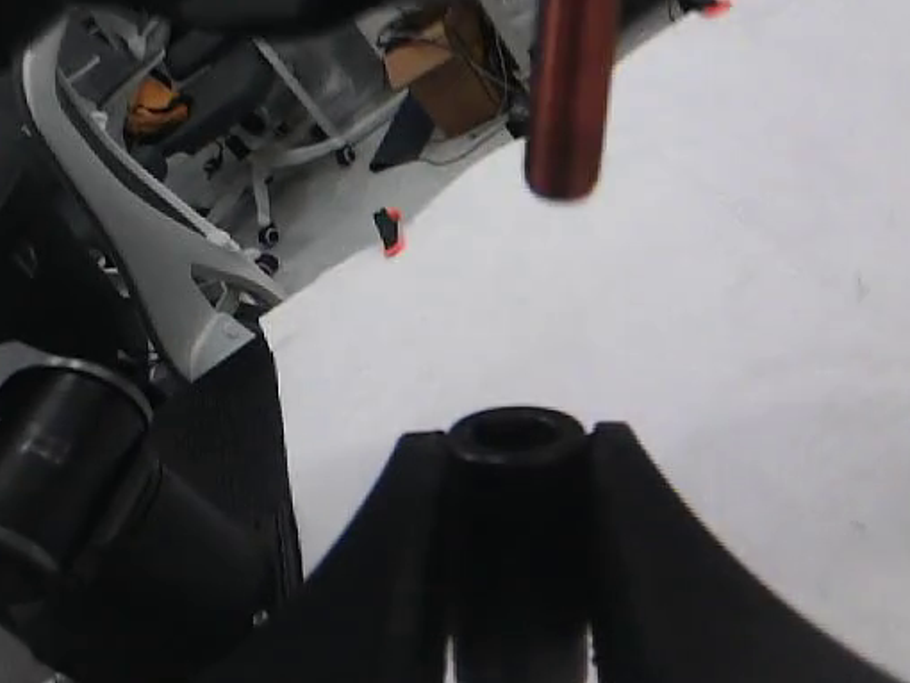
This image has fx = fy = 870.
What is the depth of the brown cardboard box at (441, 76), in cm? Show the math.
True span ≈ 33.4 cm
Edges: (428, 23), (456, 134)
Apparent span = √((456 − 428)² + (134 − 23)²) = 114 px
Distance from the camera = focal length × true span / apparent span = 870 × 33.4 / 114 = 254.9 cm
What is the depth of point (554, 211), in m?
0.60
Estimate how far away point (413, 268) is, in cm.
63.8
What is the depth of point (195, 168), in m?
3.36
